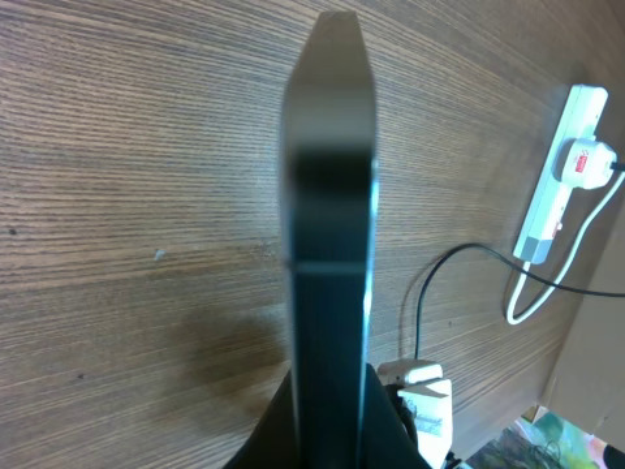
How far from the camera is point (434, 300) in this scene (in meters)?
0.409

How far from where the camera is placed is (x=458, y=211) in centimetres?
38.0

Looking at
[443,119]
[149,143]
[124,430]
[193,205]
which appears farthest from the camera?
[443,119]

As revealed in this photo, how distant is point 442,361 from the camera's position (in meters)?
0.472

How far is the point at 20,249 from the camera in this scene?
0.573ft

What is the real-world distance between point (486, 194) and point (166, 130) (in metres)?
0.316

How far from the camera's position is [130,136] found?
186 mm

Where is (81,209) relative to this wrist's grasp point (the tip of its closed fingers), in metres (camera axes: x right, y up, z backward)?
(-0.102, 0.045, -0.089)

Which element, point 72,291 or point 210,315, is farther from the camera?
point 210,315

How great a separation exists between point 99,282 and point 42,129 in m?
0.071

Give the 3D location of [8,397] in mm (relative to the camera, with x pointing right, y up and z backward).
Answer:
(-134, -72, -191)

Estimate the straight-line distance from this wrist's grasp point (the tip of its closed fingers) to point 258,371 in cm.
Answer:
20.4

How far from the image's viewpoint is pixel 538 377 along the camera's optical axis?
792 millimetres

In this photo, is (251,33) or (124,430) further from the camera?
(124,430)

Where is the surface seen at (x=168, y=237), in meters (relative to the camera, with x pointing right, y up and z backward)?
(-0.071, -0.002, -0.213)

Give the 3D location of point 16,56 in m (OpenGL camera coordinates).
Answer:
(-0.105, 0.063, -0.154)

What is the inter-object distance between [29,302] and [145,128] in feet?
0.291

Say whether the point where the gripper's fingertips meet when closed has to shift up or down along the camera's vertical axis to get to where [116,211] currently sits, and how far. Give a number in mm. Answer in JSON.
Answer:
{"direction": "up", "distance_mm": 44}

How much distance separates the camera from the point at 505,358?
2.028ft

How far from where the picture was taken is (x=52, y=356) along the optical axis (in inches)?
7.76

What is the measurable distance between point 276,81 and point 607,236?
783mm

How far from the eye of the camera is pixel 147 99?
0.185 metres

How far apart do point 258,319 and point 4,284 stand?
0.442ft

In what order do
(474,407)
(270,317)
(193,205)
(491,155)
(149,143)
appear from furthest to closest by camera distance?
(474,407) > (491,155) > (270,317) > (193,205) > (149,143)

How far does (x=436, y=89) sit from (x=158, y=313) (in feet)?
0.784

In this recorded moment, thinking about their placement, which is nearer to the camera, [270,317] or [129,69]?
[129,69]

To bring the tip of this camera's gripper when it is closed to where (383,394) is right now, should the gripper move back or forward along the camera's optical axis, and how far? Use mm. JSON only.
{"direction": "back", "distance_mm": 20}
